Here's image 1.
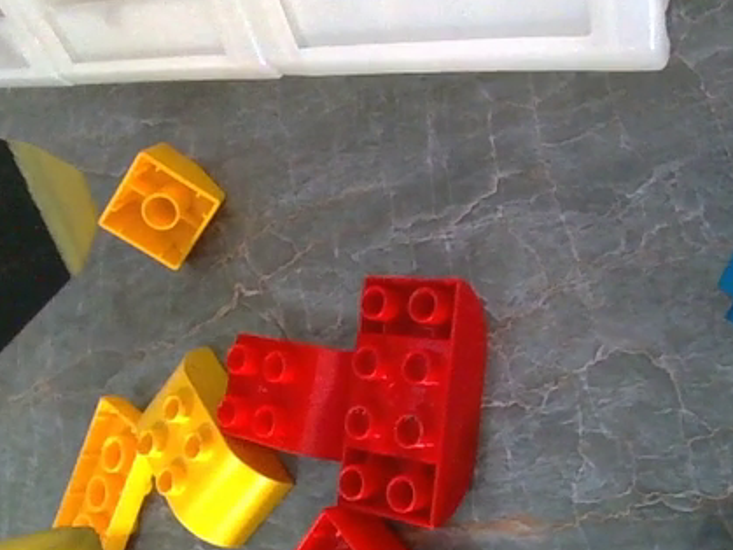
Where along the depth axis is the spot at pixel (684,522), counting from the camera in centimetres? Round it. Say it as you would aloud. Fifteen centimetres
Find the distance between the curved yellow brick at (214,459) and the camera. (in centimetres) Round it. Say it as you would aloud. Twenty-two centimetres
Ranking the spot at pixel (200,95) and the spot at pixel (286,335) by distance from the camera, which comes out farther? The spot at pixel (200,95)
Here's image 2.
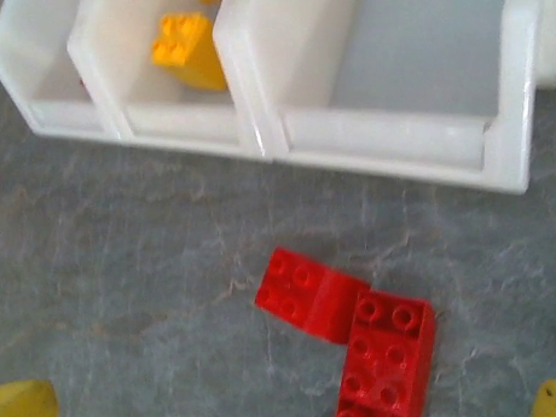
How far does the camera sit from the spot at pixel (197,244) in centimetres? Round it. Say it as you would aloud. Thirty centimetres
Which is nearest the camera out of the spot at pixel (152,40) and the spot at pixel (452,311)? The spot at pixel (452,311)
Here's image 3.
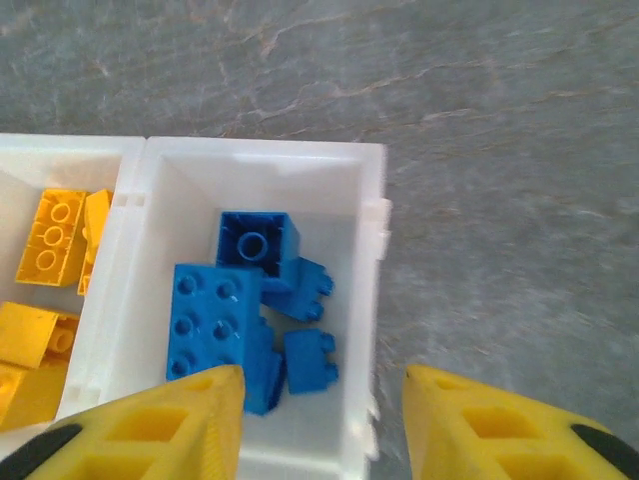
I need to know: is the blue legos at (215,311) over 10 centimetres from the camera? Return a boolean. True
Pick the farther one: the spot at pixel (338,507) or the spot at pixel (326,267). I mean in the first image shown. The spot at pixel (326,267)
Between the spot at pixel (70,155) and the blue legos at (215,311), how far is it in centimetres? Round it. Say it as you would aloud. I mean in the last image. Thirteen centimetres
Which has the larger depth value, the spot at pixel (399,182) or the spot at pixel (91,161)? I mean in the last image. The spot at pixel (399,182)
